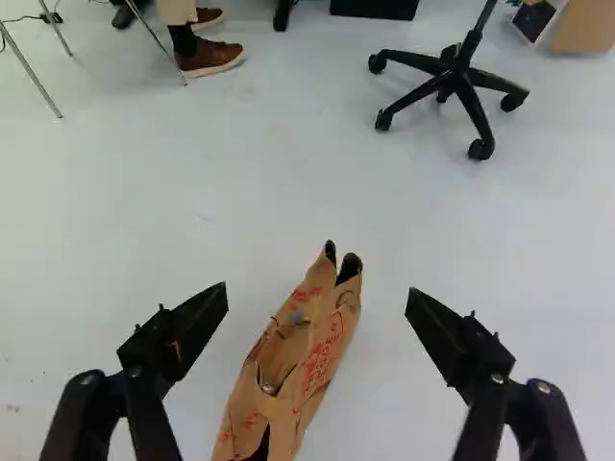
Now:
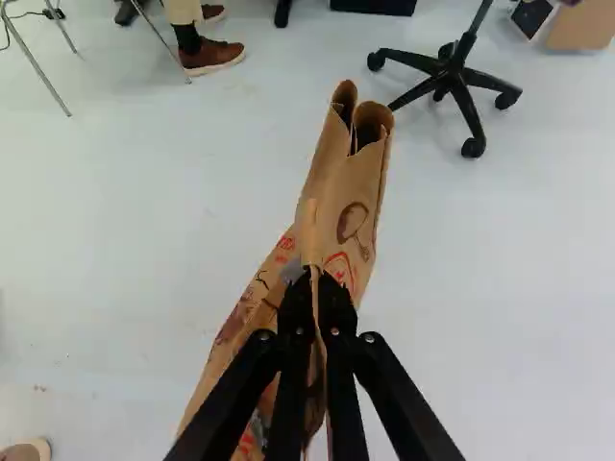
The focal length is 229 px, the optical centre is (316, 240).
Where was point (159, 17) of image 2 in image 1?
[156, 20]
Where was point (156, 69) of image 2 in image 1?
[152, 72]
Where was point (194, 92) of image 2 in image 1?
[191, 94]
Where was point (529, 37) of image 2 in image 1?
[532, 41]
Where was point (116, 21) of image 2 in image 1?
[113, 25]
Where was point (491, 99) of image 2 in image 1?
[497, 100]
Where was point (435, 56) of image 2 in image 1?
[438, 57]
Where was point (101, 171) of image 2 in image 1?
[91, 174]
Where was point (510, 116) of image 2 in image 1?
[517, 117]
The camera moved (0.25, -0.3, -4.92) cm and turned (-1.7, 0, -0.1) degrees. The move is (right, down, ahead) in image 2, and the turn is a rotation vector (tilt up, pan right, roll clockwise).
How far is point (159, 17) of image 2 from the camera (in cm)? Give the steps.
In image 1: (156, 20)
Lens distortion: too large to triangulate
Depth by eye ~ 125.1 cm
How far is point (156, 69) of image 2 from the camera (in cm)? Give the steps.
In image 1: (152, 72)
Lens distortion: small
Without the rotation = (152, 72) rotated by (1.7, 0, 0.1) degrees = (149, 61)
Disparity in y = 61 - 69 = -8 px, too small to triangulate
Depth by eye ~ 108.4 cm
